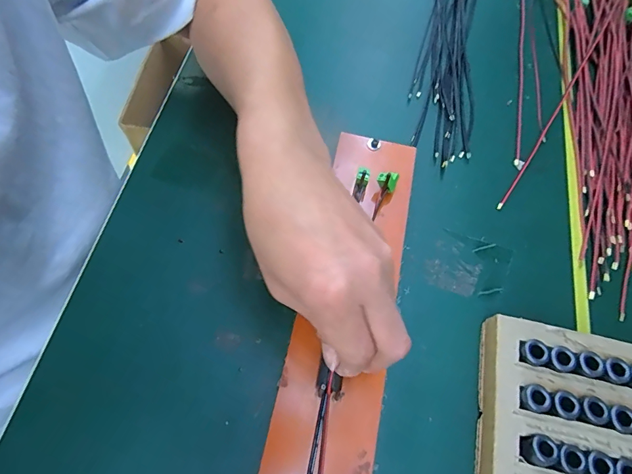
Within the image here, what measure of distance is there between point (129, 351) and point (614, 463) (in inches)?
13.01

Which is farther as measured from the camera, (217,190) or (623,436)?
(217,190)

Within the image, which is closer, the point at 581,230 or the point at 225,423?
the point at 225,423

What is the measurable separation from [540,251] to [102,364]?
359 millimetres

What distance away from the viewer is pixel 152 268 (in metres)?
0.328

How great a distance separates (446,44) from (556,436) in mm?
387

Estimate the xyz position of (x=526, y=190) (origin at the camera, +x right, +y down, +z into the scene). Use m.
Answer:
(0.195, -0.043, 0.382)

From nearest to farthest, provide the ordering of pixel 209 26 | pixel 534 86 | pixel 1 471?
pixel 1 471 → pixel 209 26 → pixel 534 86

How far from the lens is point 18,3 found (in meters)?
0.228

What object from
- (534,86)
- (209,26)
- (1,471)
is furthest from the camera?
(534,86)

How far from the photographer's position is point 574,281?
34.2 centimetres

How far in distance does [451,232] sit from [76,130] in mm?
304

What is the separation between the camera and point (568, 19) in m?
0.469

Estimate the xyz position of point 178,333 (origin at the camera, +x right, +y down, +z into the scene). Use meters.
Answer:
(-0.103, 0.072, 0.308)

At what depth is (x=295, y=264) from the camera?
0.712ft

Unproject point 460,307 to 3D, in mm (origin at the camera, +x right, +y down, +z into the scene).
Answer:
(114, 56, 326)

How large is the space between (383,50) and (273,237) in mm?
344

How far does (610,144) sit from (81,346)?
1.624 feet

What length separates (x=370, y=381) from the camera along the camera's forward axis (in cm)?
29.0

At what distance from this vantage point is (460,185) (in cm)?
38.3

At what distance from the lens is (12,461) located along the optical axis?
25.9 centimetres

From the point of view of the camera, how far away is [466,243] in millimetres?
353

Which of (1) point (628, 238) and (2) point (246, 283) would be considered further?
(1) point (628, 238)
